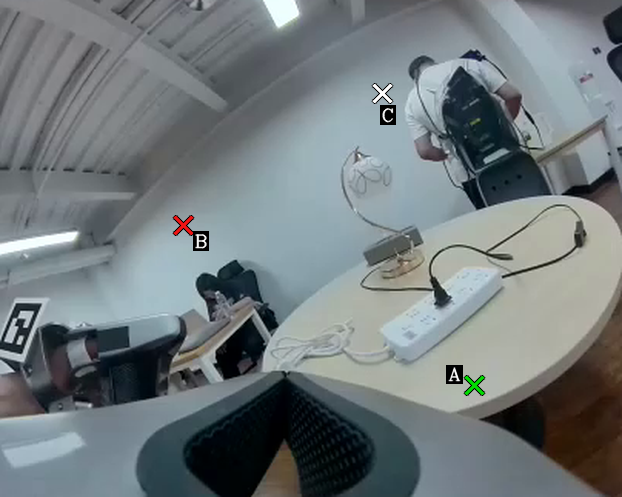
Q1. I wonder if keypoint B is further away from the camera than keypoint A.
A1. yes

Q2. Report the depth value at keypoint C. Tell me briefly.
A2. Somewhere near 1.90 m.

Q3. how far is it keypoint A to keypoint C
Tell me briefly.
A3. Looks like 2.37 m.

